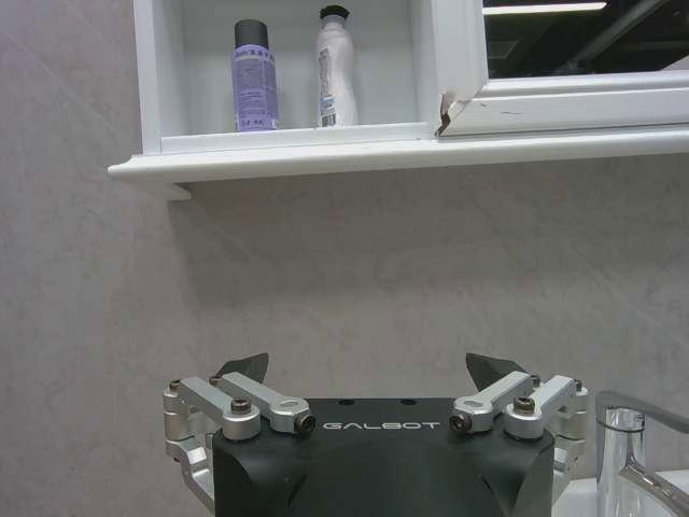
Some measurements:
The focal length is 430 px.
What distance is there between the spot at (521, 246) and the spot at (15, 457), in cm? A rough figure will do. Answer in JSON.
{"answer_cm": 65}
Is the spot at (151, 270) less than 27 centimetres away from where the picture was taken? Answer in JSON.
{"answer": false}
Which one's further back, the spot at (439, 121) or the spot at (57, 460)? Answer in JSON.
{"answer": "spot at (57, 460)"}
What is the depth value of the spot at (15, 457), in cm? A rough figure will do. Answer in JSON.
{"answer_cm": 49}
